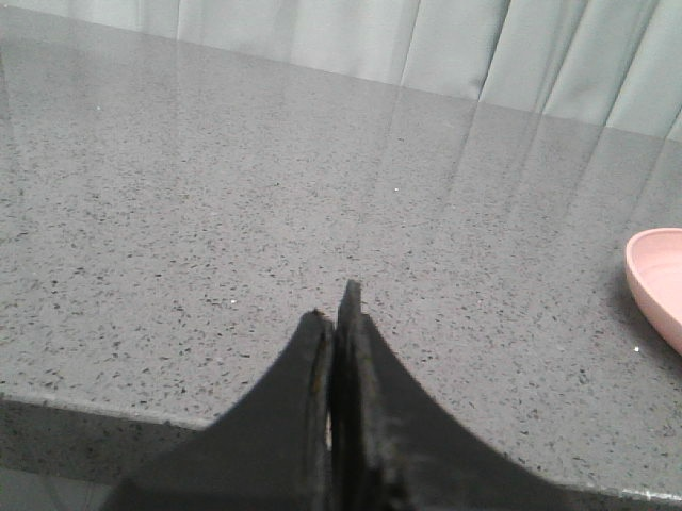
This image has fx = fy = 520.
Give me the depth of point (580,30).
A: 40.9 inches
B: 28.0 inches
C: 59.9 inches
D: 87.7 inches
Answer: B: 28.0 inches
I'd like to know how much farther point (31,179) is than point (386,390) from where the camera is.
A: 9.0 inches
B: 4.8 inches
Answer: A: 9.0 inches
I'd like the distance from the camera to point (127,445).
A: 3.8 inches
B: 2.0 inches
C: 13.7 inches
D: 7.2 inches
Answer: D: 7.2 inches
